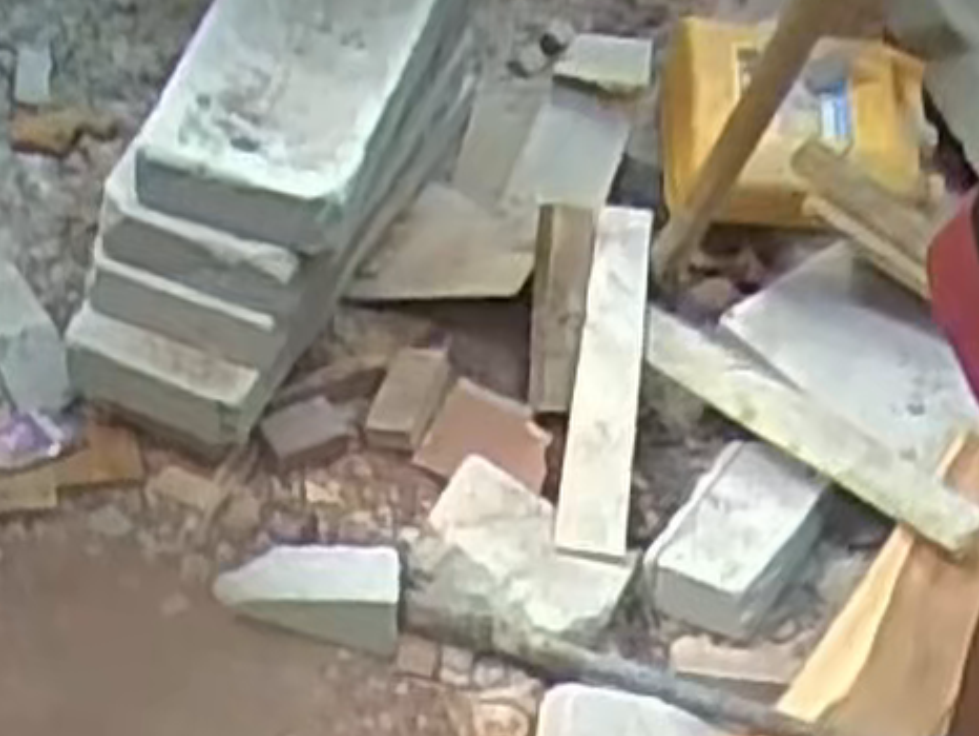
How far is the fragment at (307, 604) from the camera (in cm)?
162.5
